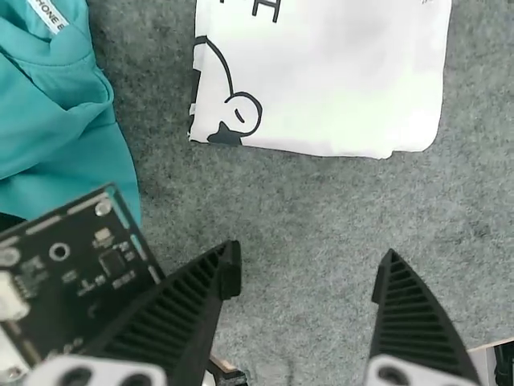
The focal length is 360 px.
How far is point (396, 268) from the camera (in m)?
0.114
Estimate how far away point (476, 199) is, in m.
0.277
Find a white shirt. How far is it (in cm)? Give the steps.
Pixel: (322, 72)
Edges: (194, 70), (442, 80)
Apparent size = sqrt((442 - 194)**2 + (80 - 70)**2) = 248 px
True size ~ 15.7 cm
Distance from the camera = focal length * true size / apparent size = 360 * 15.7 / 248 = 22.8 cm
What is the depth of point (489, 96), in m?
0.260
